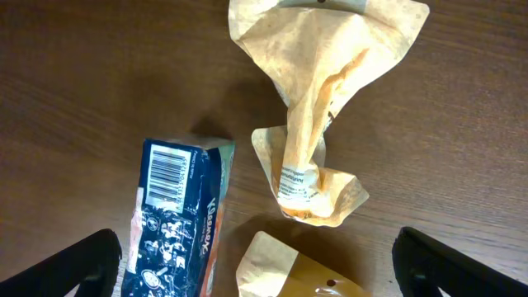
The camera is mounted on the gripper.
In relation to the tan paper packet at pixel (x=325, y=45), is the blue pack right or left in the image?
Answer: left
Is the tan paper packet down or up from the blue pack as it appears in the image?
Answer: up
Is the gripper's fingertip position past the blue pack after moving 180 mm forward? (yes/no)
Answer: yes
